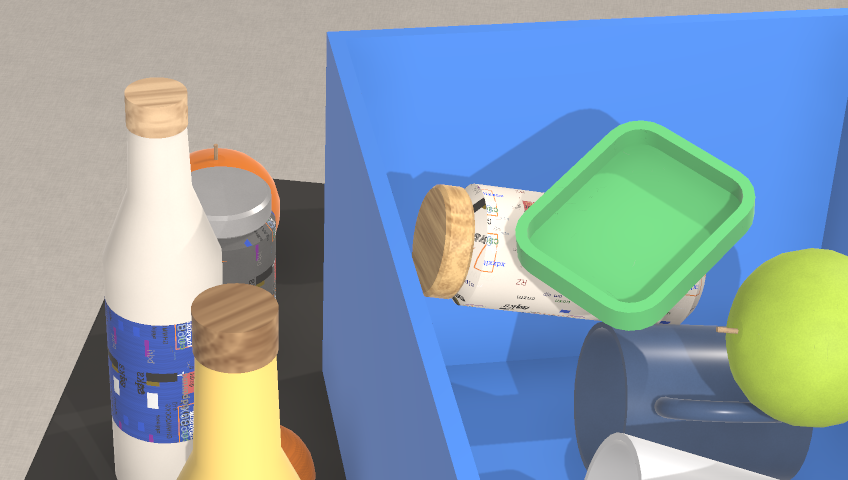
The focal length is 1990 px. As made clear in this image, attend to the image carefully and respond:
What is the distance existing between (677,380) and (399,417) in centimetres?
17.5

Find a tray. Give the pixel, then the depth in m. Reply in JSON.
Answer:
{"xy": [635, 224], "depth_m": 0.978}

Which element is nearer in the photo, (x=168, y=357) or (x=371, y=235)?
(x=371, y=235)

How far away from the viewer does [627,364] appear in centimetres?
97.8

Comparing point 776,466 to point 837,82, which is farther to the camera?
point 837,82

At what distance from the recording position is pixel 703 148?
3.636 feet

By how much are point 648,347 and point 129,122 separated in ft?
0.911

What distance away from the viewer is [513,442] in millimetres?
1103

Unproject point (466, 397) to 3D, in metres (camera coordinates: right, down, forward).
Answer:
(0.024, 0.090, 1.135)

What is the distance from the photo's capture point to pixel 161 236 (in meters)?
0.973

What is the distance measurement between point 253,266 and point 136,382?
12.6 cm

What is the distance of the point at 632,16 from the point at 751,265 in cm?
251.3

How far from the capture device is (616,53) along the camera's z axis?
3.494 feet

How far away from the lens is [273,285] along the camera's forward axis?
1140 mm

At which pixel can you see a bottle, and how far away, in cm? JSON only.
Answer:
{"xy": [155, 286], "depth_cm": 97.9}

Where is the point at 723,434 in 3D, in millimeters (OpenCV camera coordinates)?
(149, 97, 987)

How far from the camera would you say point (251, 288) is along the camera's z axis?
69.4 cm

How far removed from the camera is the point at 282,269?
124.3cm

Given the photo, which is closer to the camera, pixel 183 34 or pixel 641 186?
pixel 641 186
